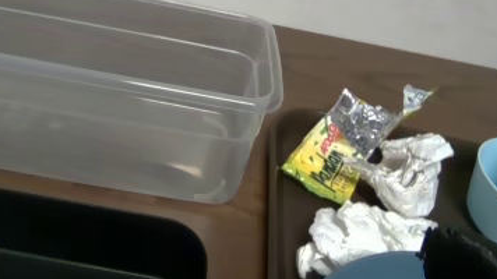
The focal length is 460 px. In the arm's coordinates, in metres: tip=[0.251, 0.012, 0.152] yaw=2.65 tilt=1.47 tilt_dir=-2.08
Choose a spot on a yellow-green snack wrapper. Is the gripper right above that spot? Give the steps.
Yellow-green snack wrapper: at (324, 161)
Where the gripper would land: below the image
Offset right in the image: about 0.131 m
Offset up in the image: about 0.229 m
Image right, in the arm's axes = (cos(yaw), sin(yaw)) = (cos(2.65), sin(2.65)) = (-0.882, 0.472)
Image up, in the arm's axes = (-sin(yaw), cos(yaw)) = (-0.472, -0.882)
Move = offset right * image right + offset up * image up = 0.131 * (-0.882, 0.472) + 0.229 * (-0.472, -0.882) = (-0.224, -0.140) m
Goal = tip + move = (0.251, 0.012) + (-0.224, -0.140) = (0.027, -0.128) m
Distance to move = sqrt((-0.224)^2 + (-0.140)^2) = 0.264 m
Lined up (within 0.02 m)? 0.264 >= 0.02, so no
